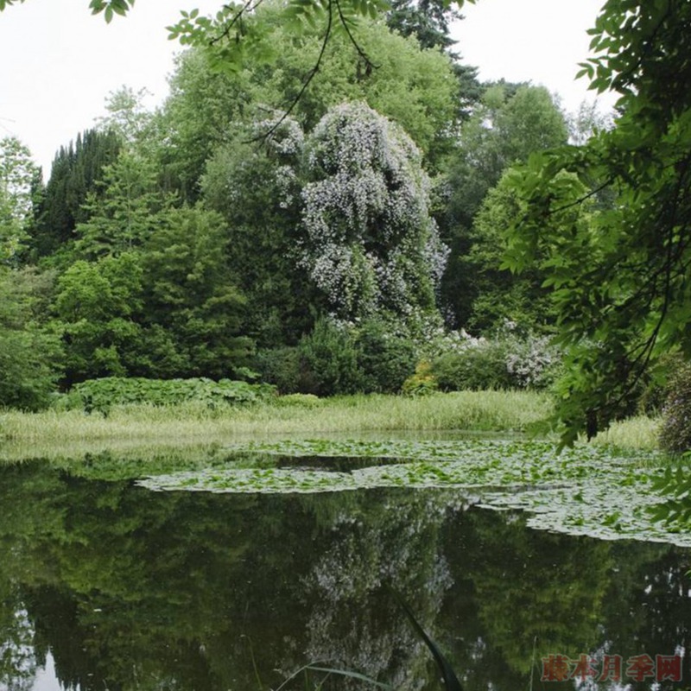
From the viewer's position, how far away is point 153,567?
5484 mm

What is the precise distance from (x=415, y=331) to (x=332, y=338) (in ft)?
9.15

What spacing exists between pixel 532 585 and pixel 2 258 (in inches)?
643

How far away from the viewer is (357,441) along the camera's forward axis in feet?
42.7

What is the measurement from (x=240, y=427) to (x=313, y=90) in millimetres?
12073

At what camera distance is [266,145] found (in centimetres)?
2227

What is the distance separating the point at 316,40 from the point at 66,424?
15.7 m

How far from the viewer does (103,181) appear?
23188mm

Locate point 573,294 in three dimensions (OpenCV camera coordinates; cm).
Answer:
(62, -14, 226)

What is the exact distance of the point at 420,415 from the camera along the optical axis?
16.2m

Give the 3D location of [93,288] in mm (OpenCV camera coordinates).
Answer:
(-5661, -1272, 18750)

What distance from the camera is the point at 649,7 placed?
6.59 feet

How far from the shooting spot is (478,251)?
25.2 meters

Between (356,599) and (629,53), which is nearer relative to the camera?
(629,53)

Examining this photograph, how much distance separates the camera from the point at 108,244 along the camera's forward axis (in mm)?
22734

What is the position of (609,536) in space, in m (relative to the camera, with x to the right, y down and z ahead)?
(1.87, 1.36, 5.92)

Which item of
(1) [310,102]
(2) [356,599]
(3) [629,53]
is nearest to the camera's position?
(3) [629,53]

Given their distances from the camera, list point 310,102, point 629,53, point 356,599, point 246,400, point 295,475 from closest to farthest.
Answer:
point 629,53, point 356,599, point 295,475, point 246,400, point 310,102

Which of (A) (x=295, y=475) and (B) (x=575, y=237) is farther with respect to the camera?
(A) (x=295, y=475)

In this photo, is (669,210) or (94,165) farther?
(94,165)

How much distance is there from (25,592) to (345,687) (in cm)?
242

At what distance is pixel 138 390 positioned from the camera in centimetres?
1773

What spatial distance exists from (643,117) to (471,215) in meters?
24.6
